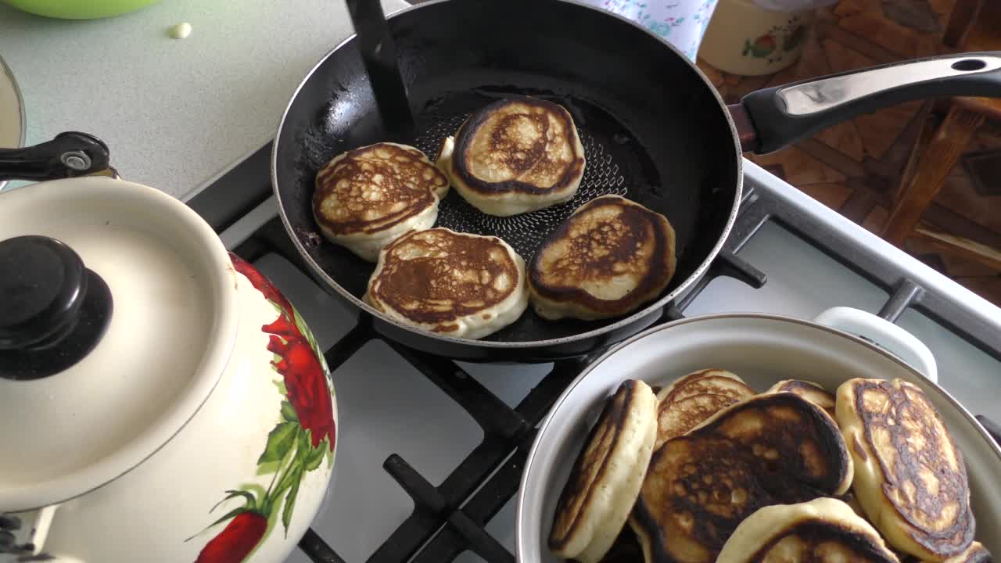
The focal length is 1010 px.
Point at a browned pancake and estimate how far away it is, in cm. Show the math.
Position in the image: (807, 535)
Opposite edges: (731, 535), (879, 535)
Span in the image = 879 - 731 = 148 px
Real span ≈ 6.3 cm
Distance from the camera = focal length · real span / span in the image = 1010 · 6.3 / 148 = 43.0 cm
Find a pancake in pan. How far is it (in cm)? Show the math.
Position in the image: (449, 284)
Opposite edges: (371, 277), (526, 292)
Span in the image = √((526 - 371)² + (292 - 277)²) = 156 px
Real span ≈ 9.4 cm
Distance from the camera = focal length · real span / span in the image = 1010 · 9.4 / 156 = 60.9 cm
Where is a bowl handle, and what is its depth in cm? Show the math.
Position in the image: (882, 337)
Opposite edges: (826, 310), (937, 367)
Span in the image = √((937 - 826)² + (367 - 310)²) = 125 px
Real span ≈ 6.7 cm
Distance from the camera = focal length · real span / span in the image = 1010 · 6.7 / 125 = 54.1 cm
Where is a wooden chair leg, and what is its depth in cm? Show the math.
Position in the image: (929, 170)
Opposite edges: (888, 241), (966, 109)
Span in the image = √((966 - 888)² + (241 - 109)²) = 153 px
Real span ≈ 15.0 cm
Distance from the camera = focal length · real span / span in the image = 1010 · 15.0 / 153 = 99.0 cm
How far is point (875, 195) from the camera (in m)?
1.26
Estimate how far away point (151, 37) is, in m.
0.72
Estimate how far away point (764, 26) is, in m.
1.31
